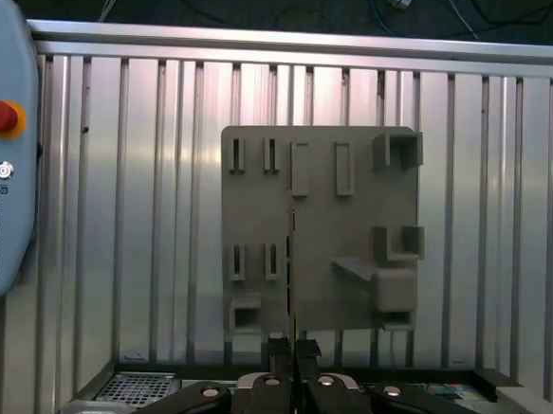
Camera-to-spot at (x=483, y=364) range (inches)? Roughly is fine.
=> 16in
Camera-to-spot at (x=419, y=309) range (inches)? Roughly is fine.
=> 16in
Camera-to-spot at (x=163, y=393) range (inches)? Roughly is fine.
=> 13in
